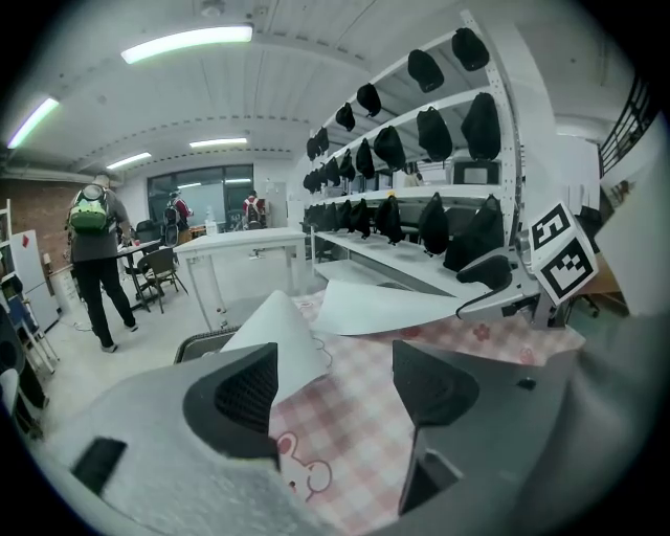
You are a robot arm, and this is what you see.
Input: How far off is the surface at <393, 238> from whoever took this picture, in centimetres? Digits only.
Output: 83.5
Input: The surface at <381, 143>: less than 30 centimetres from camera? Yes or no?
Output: No.
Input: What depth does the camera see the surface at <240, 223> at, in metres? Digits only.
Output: 3.928
